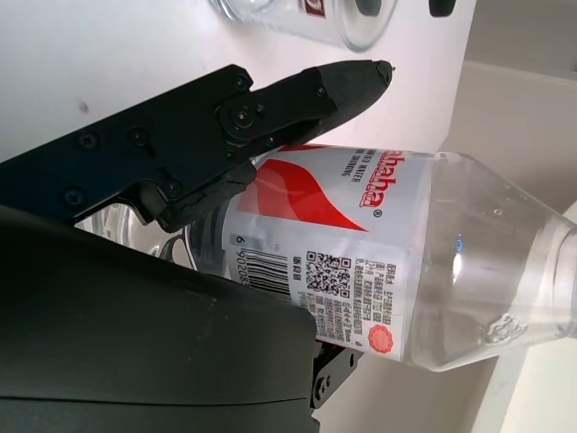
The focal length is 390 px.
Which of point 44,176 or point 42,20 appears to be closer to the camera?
point 44,176

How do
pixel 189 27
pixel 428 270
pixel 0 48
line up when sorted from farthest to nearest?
pixel 189 27
pixel 0 48
pixel 428 270

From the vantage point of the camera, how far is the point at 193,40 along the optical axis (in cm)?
20.1

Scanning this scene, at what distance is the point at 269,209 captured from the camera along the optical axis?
0.102 meters

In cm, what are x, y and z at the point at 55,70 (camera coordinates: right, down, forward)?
(-9.1, -5.7, 15.1)

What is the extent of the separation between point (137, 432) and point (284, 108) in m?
0.070

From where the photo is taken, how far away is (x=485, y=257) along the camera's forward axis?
0.085 meters

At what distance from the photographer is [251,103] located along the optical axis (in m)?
0.087

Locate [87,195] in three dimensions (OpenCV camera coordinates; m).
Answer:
(-0.036, -0.004, 0.070)

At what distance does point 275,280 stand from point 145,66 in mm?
135

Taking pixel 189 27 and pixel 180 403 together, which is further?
pixel 189 27

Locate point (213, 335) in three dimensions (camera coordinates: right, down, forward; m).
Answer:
(-0.013, 0.021, 0.069)

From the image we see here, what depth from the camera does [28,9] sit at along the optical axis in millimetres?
137

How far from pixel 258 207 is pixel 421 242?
1.65 inches

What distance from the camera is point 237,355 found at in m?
0.074

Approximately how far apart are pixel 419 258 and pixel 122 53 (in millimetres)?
156

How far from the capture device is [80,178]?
0.228 feet

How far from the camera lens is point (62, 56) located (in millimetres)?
151

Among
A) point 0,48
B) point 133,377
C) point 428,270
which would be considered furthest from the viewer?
point 0,48

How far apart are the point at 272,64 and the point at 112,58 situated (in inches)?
4.67

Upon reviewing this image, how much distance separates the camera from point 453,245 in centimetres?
8.5

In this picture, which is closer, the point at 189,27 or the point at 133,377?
the point at 133,377
